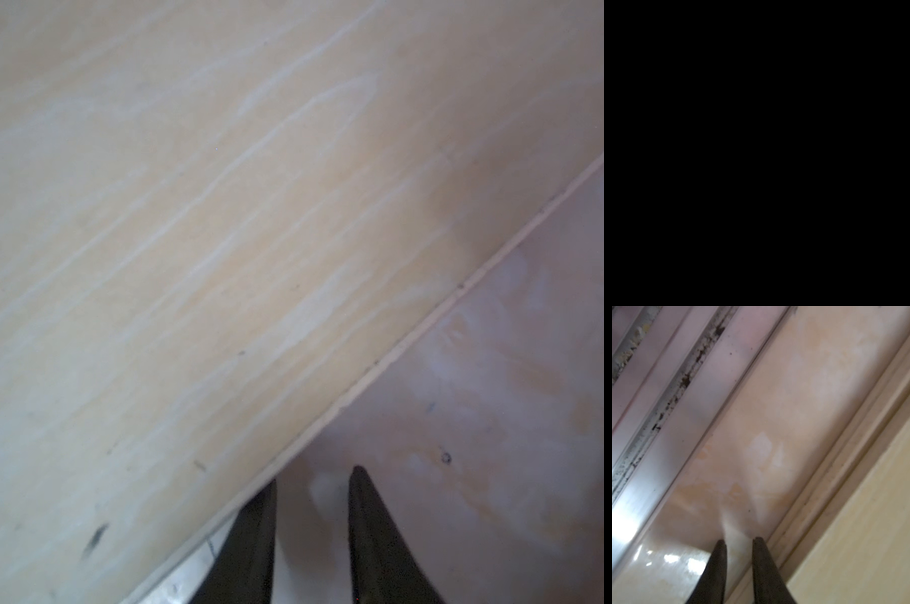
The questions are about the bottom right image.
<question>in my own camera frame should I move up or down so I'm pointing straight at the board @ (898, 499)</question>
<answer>up</answer>
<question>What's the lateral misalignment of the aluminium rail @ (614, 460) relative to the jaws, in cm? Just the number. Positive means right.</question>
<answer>-6.8</answer>
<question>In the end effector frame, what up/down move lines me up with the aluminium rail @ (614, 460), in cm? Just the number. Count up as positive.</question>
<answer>+4.4</answer>
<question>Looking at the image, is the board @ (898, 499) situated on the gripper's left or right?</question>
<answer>right</answer>
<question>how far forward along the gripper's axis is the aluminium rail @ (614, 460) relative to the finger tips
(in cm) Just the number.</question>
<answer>1.7</answer>
